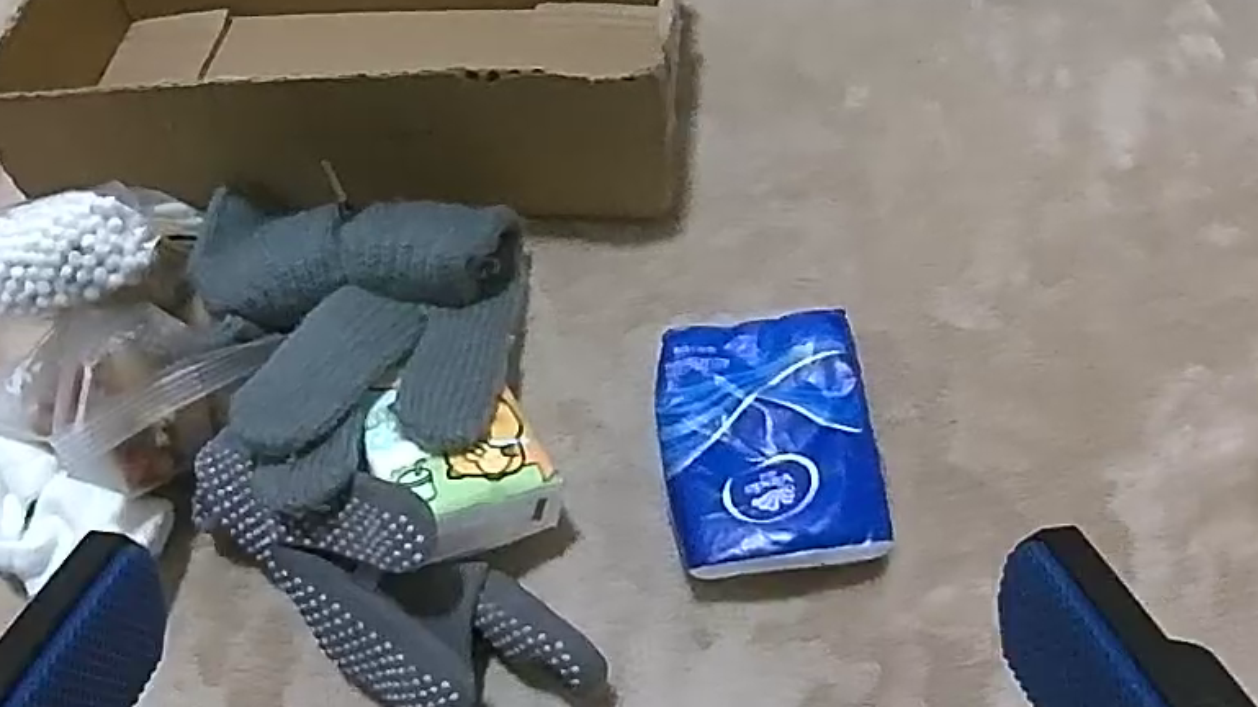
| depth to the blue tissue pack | 256 mm |
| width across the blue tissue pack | 57 mm |
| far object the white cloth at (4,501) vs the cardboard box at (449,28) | The cardboard box |
